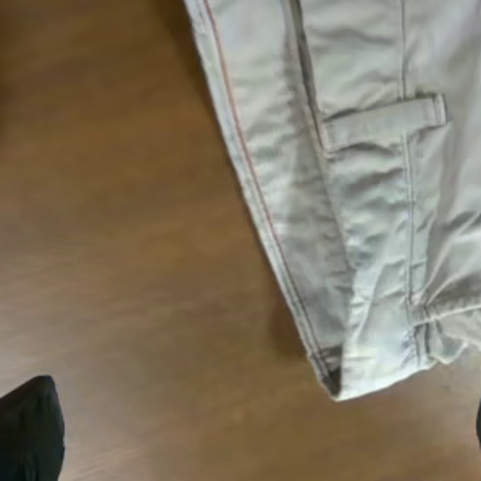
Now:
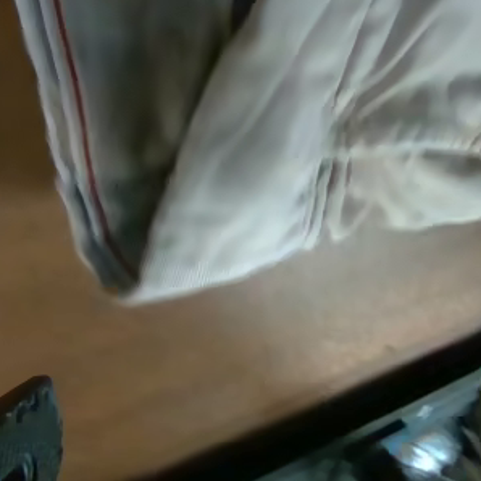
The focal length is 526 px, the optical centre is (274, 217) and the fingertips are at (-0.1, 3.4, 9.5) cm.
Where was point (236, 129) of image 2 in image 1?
[359, 324]
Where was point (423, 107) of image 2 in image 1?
[466, 288]
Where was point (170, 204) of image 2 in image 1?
[344, 355]
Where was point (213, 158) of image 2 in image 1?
[354, 335]
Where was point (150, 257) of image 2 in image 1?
[342, 378]
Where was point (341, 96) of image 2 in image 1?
[413, 297]
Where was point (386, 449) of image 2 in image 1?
out of view
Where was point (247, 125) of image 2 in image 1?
[362, 321]
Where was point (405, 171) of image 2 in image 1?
[473, 321]
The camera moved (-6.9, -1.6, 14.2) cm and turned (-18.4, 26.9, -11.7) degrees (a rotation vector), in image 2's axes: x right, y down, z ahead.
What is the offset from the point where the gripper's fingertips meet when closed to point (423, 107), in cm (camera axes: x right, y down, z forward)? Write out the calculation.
Same point in image 1: (466, 288)
Lens distortion: small
With the camera's turn undone = (466, 288) rotated by (18.4, -26.9, 11.7) degrees = (211, 127)
Parallax in x = 211 - 423 = -212 px
Pixels from centre = 211 - 274 = -63 px
Depth = (focal length * move right - pixels from centre * move ahead) / parallax = (526 * (-6.9) - (-63) * 14.2) / (-212) = (-3629.4 - (-894.6)) / (-212) = -2734.8 / (-212) = 12.9 cm
Right of the camera = (x - centre x) * depth / focal length = (423 - 274) * 12.9 / 526 = 3.7 cm
Down from the camera = (y - centre y) * depth / focal length = (107 - 217) * 12.9 / 526 = -2.7 cm
From the fingertips = (right, down, depth) - fingertips = (3.7, -2.7, 12.9) - (-0.1, 3.4, 9.5) = (3.8, -6.1, 3.4) cm
Is that point where the fingertips would close? no
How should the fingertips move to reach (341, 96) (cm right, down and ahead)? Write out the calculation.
Same point in image 1: (413, 297)
Lens distortion: small
With the camera's turn undone = (413, 297) rotated by (18.4, -26.9, 11.7) degrees = (159, 125)
Parallax in x = 159 - 341 = -182 px
Pixels from centre = 159 - 274 = -115 px
Depth = (focal length * move right - pixels from centre * move ahead) / parallax = (526 * (-6.9) - (-115) * 14.2) / (-182) = (-3629.4 - (-1633)) / (-182) = -1996.4 / (-182) = 11.0 cm
Right of the camera = (x - centre x) * depth / focal length = (341 - 274) * 11.0 / 526 = 1.4 cm
Down from the camera = (y - centre y) * depth / focal length = (96 - 217) * 11.0 / 526 = -2.5 cm
From the fingertips = (right, down, depth) - fingertips = (1.4, -2.5, 11.0) - (-0.1, 3.4, 9.5) = (1.5, -5.9, 1.5) cm
Is that point where the fingertips would close? no
